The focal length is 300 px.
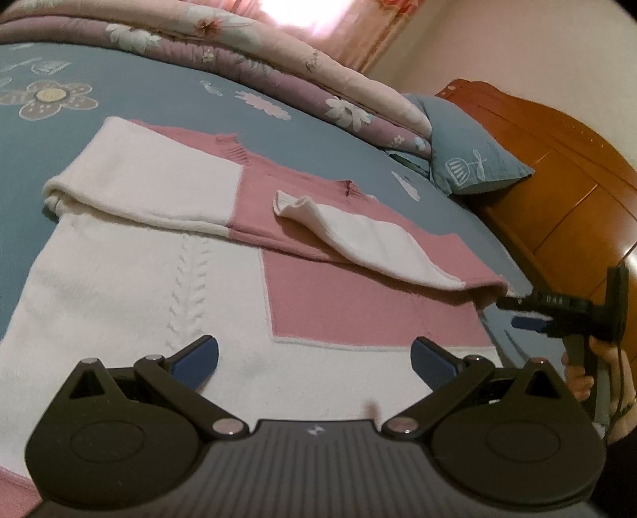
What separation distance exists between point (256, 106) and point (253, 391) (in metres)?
0.609

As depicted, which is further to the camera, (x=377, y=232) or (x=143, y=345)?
(x=377, y=232)

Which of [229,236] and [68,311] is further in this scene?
[229,236]

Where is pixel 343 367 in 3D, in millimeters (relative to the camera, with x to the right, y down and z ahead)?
(19, 64, 188)

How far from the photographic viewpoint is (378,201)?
46.1cm

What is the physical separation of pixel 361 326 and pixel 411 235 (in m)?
0.204

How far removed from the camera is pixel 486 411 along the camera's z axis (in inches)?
2.38

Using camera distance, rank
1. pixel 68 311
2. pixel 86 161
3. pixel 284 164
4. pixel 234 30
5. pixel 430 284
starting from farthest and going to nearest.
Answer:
pixel 234 30 → pixel 284 164 → pixel 430 284 → pixel 86 161 → pixel 68 311

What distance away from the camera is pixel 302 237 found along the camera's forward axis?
26.7 cm

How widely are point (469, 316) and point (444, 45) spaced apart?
2.296 meters

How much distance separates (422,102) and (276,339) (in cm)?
126.5

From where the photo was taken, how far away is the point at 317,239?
0.909 ft

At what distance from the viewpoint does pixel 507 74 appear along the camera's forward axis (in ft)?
3.701

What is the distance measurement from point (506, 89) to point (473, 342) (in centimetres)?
159.7

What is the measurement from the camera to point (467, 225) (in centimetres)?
78.7

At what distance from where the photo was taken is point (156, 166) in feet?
0.726

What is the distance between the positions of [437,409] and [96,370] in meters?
0.104

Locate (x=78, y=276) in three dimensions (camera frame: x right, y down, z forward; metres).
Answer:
(-0.132, 0.004, 0.127)

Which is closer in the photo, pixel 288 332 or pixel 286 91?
pixel 288 332

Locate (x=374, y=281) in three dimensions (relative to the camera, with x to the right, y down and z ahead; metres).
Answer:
(0.059, 0.012, 0.288)

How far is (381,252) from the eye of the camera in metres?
0.319

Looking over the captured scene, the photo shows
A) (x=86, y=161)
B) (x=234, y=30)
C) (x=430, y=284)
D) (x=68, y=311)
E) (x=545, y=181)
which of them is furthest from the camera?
(x=545, y=181)

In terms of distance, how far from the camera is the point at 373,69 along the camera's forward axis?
2.035m
